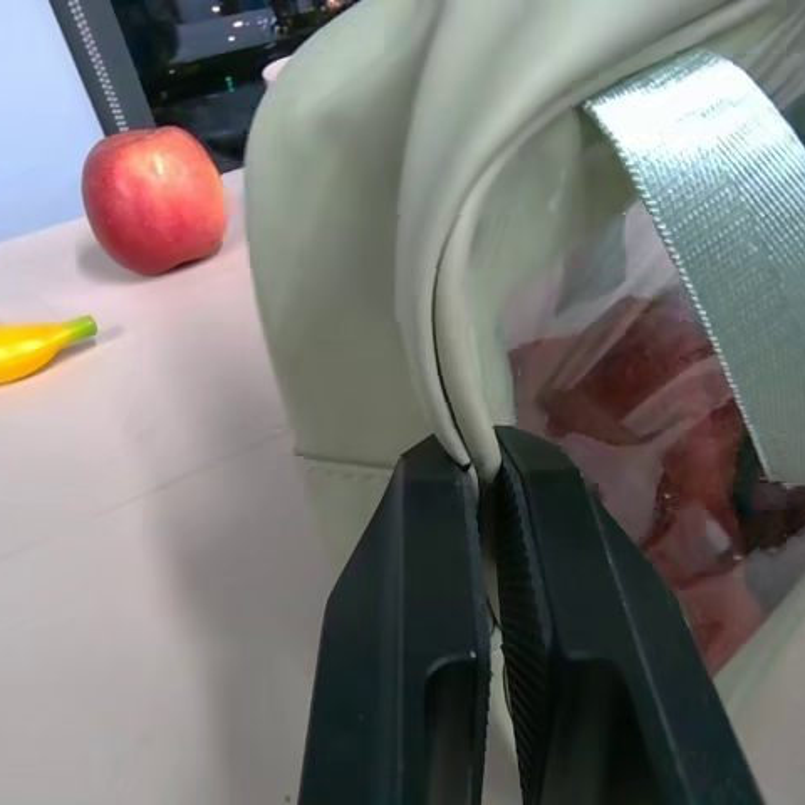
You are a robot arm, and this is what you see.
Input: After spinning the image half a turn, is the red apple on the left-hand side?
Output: No.
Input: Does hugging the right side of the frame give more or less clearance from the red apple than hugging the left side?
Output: More.
